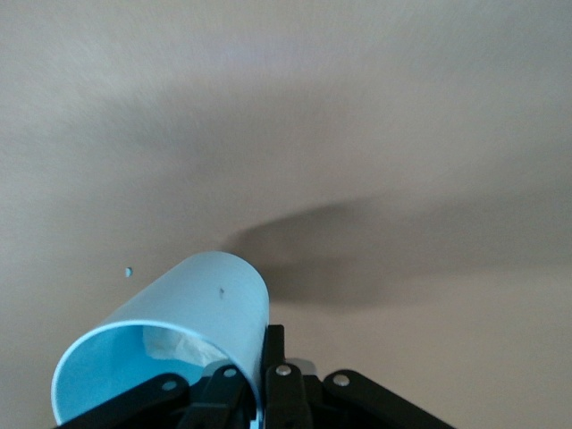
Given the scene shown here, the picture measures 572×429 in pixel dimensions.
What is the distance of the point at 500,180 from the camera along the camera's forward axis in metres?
0.18

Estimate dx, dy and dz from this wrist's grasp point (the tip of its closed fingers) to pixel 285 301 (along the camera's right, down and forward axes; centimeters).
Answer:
(0.9, -0.2, 7.0)

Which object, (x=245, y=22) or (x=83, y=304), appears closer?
(x=245, y=22)

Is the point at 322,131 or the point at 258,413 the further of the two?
the point at 322,131

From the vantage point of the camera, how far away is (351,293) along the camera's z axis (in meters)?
0.23

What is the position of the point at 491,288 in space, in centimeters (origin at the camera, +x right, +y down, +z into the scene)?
(12.4, 4.4, 21.0)

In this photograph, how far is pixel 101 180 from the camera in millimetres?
209

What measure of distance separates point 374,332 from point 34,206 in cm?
24.2

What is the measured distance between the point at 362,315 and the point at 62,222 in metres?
0.21

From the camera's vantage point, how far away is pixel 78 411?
0.14 metres

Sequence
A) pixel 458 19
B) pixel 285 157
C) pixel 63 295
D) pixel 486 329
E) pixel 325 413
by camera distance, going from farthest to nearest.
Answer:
pixel 63 295 → pixel 486 329 → pixel 285 157 → pixel 458 19 → pixel 325 413

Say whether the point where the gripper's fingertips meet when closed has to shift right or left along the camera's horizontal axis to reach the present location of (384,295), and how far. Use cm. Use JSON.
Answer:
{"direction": "right", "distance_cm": 7.3}

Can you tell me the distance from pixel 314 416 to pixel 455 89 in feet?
0.51

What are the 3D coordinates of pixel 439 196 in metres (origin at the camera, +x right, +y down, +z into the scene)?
(0.083, -0.011, 0.189)

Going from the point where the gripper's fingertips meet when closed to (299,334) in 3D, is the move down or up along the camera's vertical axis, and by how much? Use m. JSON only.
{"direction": "down", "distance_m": 0.025}

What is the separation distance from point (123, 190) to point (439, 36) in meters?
0.19

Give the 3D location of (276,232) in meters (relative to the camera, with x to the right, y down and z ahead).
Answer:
(-0.007, 0.010, 0.212)

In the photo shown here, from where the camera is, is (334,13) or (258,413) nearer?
(258,413)

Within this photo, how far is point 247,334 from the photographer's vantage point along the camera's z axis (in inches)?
5.13

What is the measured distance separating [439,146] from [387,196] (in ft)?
0.12

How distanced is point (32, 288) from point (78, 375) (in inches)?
6.34

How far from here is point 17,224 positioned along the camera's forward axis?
23.2 cm

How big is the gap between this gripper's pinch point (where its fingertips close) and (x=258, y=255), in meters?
0.07

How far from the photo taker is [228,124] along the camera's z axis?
0.614 ft

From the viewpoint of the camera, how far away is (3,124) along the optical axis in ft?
0.66

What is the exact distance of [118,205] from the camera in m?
0.21

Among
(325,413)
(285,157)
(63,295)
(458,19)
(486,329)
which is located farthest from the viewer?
(63,295)
